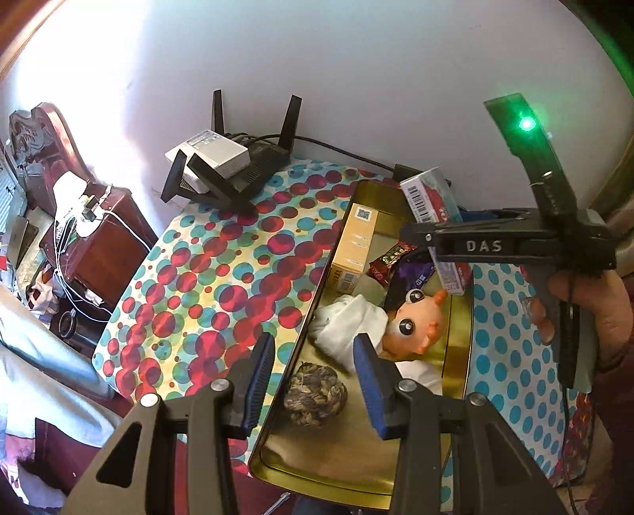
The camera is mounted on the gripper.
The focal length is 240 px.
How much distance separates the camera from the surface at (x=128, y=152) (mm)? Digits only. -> 502
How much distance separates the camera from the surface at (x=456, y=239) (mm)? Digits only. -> 127
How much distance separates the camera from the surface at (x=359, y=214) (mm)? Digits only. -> 249
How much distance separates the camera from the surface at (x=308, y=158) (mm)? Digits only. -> 394
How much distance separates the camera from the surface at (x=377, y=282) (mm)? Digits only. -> 271
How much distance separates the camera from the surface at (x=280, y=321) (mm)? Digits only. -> 249
